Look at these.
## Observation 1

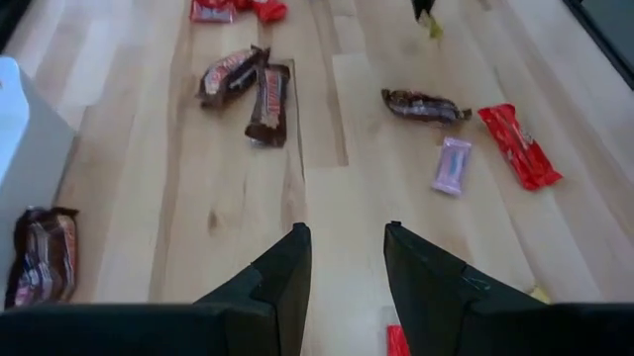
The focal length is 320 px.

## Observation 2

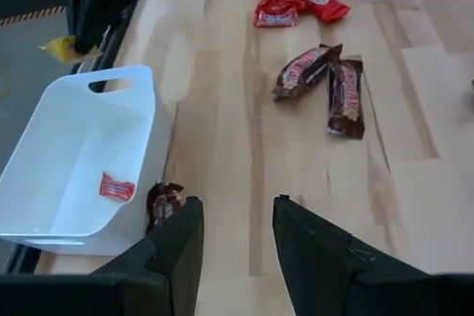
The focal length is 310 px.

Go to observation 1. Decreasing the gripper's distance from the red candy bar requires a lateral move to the right.
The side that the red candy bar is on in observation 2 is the left.
